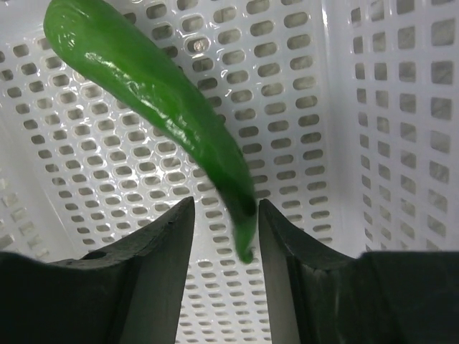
Question: How far is the white basket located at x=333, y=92 from my fingertips? [centimeters] Digits only.
Answer: 7.9

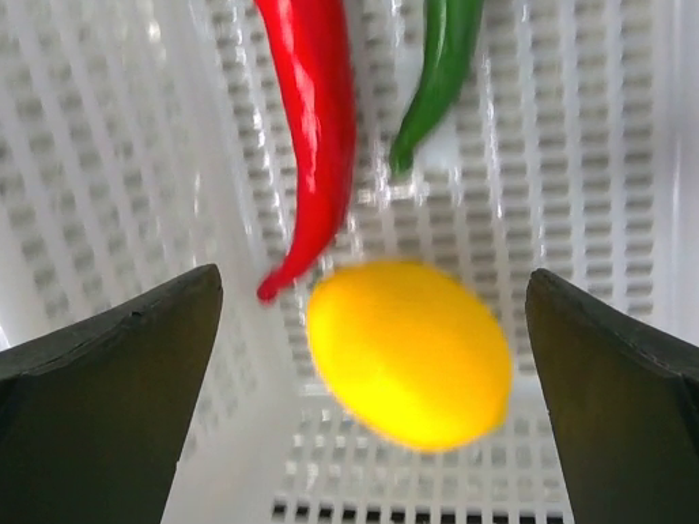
Question: How far is the yellow lemon from my fingertips? [centimeters] Digits only.
Answer: 6.1

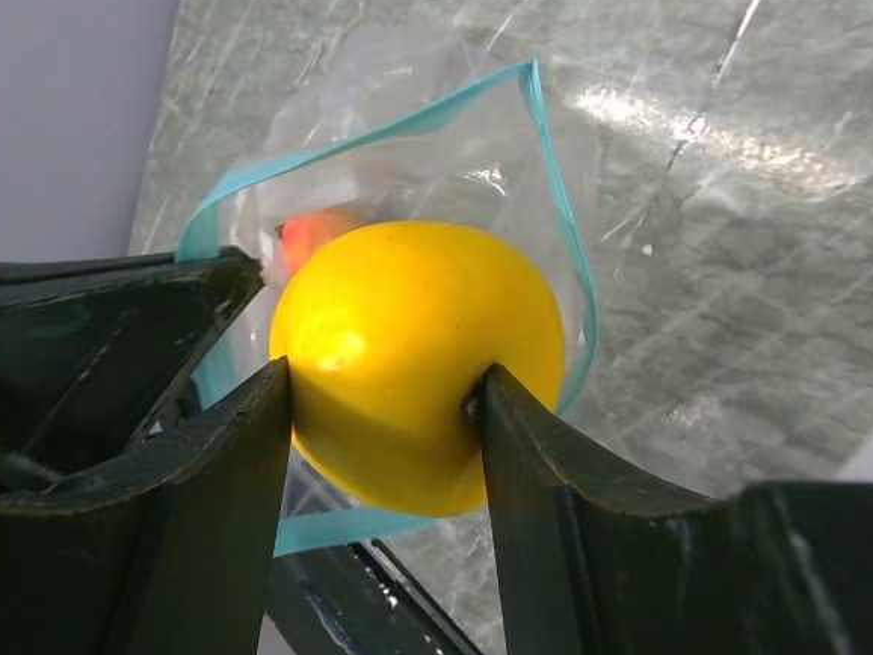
Question: How far is the yellow lemon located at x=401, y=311 from my fingertips? [centimeters] Digits only.
Answer: 2.4

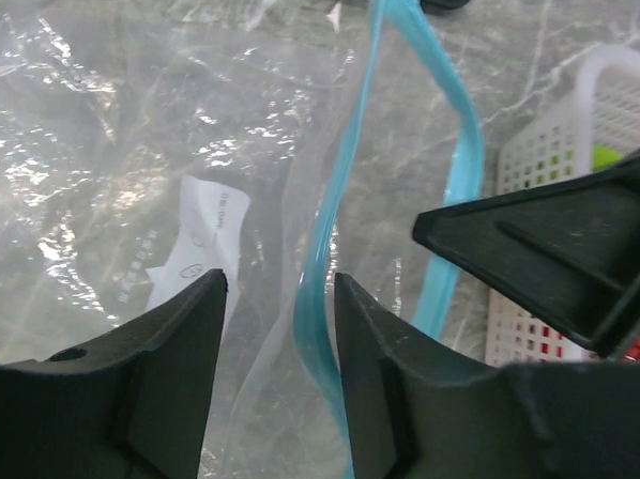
Question: How far is the basket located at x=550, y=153 from my fingertips? [centimeters] Digits only.
Answer: 23.5

